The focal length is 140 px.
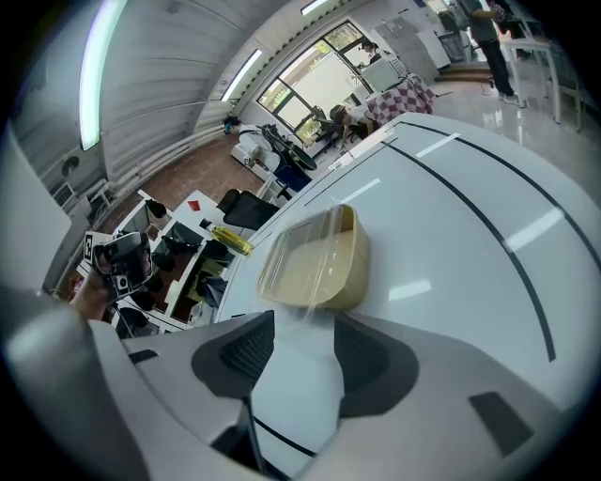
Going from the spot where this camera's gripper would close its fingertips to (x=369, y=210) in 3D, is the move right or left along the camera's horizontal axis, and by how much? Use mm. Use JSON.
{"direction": "right", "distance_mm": 105}

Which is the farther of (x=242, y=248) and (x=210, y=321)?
(x=210, y=321)

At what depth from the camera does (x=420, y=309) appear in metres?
0.092

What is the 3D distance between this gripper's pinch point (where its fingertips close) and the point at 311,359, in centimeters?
8.7

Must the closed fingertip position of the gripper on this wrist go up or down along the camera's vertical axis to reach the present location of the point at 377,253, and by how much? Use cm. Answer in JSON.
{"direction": "up", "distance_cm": 3.9}

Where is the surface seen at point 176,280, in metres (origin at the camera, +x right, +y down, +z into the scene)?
(-1.329, 0.413, 1.183)

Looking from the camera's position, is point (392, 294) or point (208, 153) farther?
point (208, 153)

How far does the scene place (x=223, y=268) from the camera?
5.380 ft

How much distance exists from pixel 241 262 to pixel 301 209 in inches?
14.09

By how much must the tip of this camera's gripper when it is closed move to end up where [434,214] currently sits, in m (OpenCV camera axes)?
(0.151, -0.082, 0.015)

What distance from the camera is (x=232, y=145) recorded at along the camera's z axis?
130.92 inches

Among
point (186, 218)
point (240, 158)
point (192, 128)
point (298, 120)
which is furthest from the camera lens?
point (298, 120)

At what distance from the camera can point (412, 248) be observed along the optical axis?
0.125m

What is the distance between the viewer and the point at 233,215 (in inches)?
58.51

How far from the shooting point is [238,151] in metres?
3.009

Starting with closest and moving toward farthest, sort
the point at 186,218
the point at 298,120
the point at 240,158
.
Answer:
1. the point at 186,218
2. the point at 240,158
3. the point at 298,120

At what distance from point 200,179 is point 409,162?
10.657ft

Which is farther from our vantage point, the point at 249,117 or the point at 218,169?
the point at 249,117

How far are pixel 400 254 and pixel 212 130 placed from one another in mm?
4094

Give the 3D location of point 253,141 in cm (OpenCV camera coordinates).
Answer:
(-57.8, -116.6, 142.3)

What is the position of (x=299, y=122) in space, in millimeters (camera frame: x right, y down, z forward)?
(-105, -3578, 3584)

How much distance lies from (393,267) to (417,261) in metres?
0.024

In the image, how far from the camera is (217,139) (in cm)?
301.1

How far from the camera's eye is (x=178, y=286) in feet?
3.689

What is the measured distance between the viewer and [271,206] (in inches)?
69.84

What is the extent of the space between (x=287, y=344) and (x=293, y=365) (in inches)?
1.19

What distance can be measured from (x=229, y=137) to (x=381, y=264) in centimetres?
494.7
